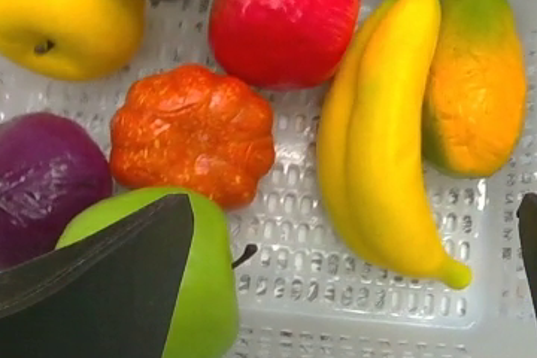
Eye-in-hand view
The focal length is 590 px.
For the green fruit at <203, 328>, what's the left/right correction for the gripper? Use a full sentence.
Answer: Seen from the wrist camera, the green fruit at <203, 328> is offset from the fingertips by 6cm to the left.
